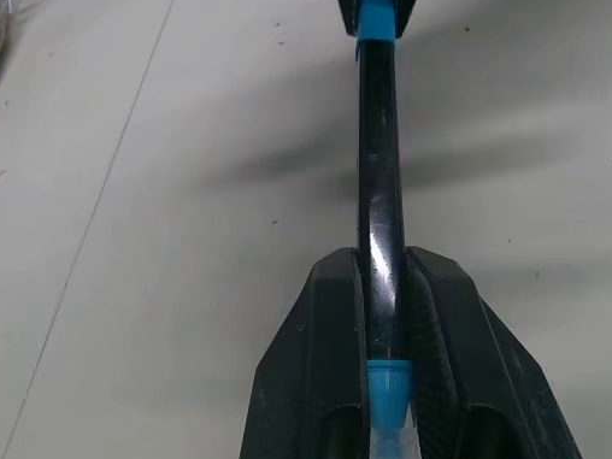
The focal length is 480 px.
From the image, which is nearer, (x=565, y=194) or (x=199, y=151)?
(x=565, y=194)

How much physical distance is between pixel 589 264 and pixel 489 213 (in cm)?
3.3

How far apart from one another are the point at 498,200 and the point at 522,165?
1.5cm

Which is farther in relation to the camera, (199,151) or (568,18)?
(199,151)

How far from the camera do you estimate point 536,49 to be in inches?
6.73

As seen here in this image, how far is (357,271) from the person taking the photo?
3.32 inches

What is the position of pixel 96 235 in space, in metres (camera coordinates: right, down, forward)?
(-0.103, 0.003, 0.240)

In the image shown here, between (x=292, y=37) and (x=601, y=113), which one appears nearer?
(x=601, y=113)

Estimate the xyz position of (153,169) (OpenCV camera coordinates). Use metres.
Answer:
(-0.077, -0.031, 0.245)

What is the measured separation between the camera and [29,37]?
41.9 cm

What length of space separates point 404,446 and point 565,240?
83mm

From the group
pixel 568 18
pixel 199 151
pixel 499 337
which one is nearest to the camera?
pixel 499 337

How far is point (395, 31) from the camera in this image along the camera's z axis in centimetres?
12.1

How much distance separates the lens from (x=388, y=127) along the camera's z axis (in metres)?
0.11

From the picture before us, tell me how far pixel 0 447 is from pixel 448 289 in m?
0.21

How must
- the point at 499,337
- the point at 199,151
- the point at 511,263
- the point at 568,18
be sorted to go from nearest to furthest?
the point at 499,337 < the point at 511,263 < the point at 568,18 < the point at 199,151

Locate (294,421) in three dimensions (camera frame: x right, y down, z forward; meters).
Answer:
(-0.001, 0.024, 0.060)

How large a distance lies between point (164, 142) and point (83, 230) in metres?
0.06

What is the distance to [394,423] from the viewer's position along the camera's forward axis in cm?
8.1

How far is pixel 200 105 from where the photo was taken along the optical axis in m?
0.25

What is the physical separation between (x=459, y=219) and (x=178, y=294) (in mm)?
113

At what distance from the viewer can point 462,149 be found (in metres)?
0.16

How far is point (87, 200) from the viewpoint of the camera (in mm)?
259
